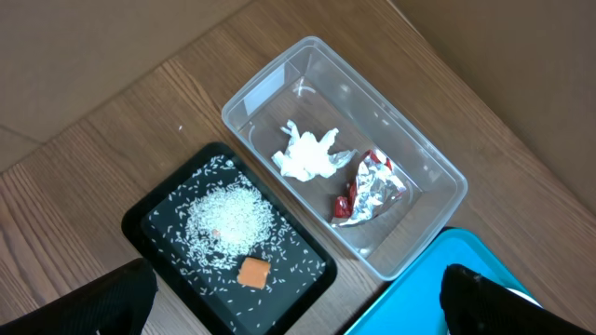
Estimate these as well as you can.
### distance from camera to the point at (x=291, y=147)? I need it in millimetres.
453 mm

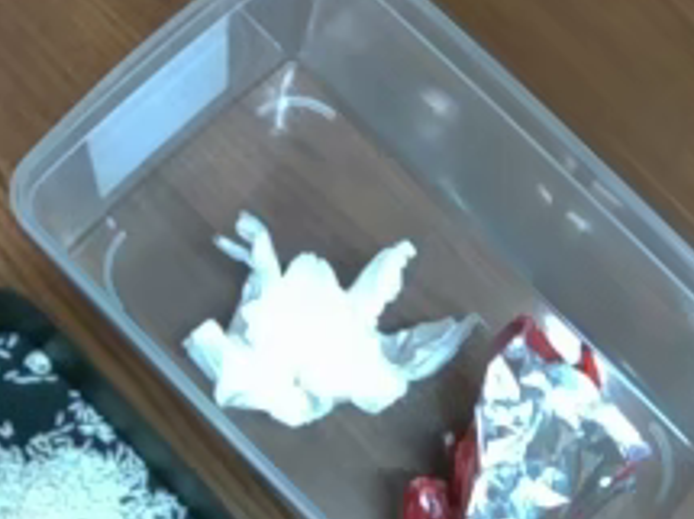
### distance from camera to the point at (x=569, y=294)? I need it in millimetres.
512 mm

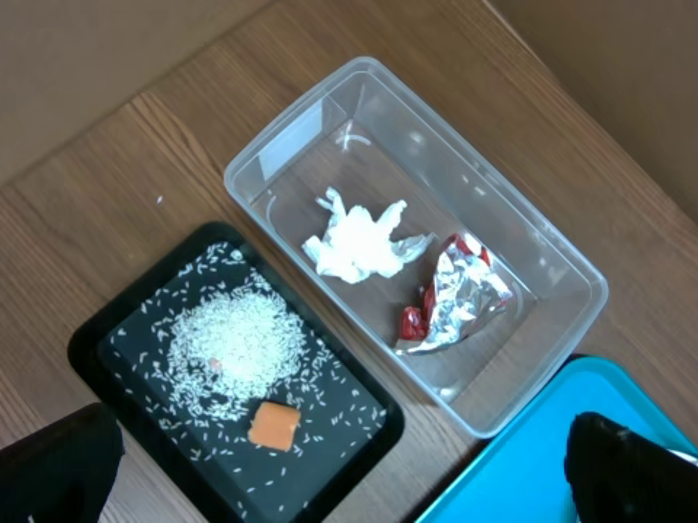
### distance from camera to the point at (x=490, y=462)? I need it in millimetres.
469 mm

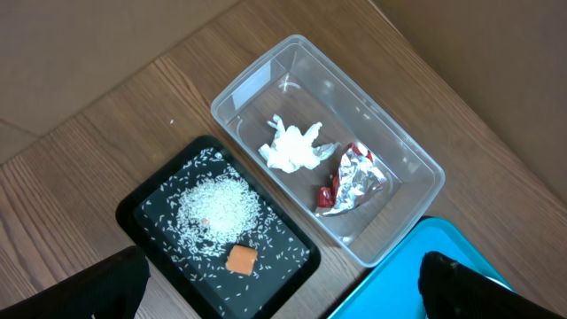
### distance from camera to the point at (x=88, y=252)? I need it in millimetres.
433 mm

